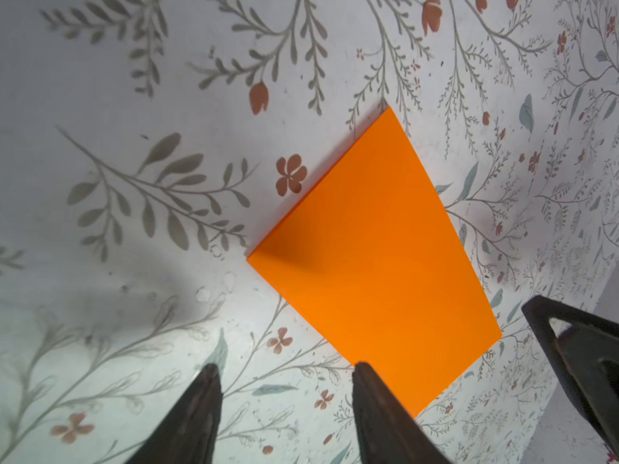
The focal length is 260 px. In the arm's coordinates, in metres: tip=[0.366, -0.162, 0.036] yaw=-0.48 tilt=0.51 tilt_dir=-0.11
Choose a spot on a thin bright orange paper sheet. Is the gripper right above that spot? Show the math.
Thin bright orange paper sheet: pixel (363, 258)
Where the gripper would land: (252, 323)
Offset right in the image ≈ 0.067 m
Offset up in the image ≈ 0.019 m
Image right, in the arm's axes = (cos(yaw), sin(yaw)) = (cos(-0.48), sin(-0.48)) = (0.887, -0.462)
Image up, in the arm's axes = (-sin(yaw), cos(yaw)) = (0.462, 0.887)
Move = offset right × image right + offset up × image up = 0.067 × (0.887, -0.462) + 0.019 × (0.462, 0.887) = (0.068, -0.014) m
Target = tip + move = (0.366, -0.162) + (0.068, -0.014) = (0.434, -0.176) m
Length of the move = √(0.068² + (-0.014)²) = 0.069 m
Lined up (within 0.02 m)? 0.069 ≥ 0.02, so no
